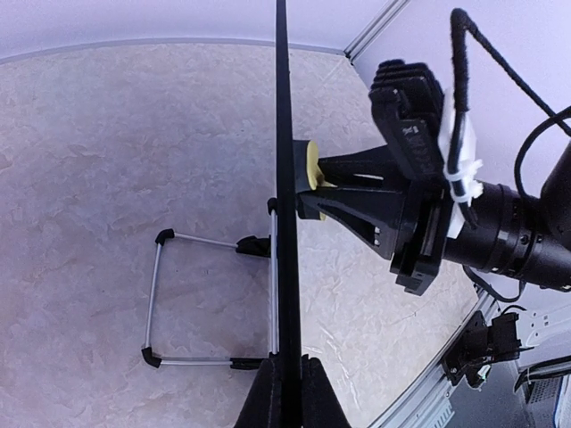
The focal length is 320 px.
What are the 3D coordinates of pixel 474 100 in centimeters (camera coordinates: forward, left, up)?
(60.4, -43.2, 26.3)

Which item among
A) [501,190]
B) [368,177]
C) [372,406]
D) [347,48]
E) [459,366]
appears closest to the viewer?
[501,190]

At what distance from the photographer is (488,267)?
169mm

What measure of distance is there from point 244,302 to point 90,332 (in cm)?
18.4

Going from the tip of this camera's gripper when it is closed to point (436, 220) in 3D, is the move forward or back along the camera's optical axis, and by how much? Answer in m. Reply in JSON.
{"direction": "forward", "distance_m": 0.069}

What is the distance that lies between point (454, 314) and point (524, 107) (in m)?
0.465

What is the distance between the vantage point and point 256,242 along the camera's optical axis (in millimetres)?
404

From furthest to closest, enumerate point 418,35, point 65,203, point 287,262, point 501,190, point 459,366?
point 418,35
point 459,366
point 65,203
point 501,190
point 287,262

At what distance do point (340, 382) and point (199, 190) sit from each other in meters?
0.320

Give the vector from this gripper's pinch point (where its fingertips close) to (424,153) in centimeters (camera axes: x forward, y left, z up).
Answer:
(3.0, -5.7, 7.7)

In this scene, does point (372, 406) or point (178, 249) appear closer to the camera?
point (178, 249)

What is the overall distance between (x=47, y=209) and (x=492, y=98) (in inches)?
32.37

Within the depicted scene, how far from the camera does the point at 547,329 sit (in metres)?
0.391

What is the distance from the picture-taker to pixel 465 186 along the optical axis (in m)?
0.120

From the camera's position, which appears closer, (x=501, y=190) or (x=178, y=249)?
(x=501, y=190)

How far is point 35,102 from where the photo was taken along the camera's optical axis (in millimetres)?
321

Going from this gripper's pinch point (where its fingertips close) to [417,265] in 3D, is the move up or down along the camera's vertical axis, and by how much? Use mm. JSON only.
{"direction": "up", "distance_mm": 23}

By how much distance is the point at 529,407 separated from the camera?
1.892ft

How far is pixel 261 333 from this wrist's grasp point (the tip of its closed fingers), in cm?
28.7

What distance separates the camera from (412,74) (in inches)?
4.33

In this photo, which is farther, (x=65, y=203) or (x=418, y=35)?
(x=418, y=35)

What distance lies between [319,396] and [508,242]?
153 mm

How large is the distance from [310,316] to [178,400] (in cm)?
20.0

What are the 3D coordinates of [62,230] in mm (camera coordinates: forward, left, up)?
(293, 253, -18)

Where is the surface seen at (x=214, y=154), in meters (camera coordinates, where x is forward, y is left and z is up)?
(0.435, 0.102, 0.085)

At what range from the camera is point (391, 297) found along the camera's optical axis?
0.490 meters

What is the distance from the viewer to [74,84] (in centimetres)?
36.2
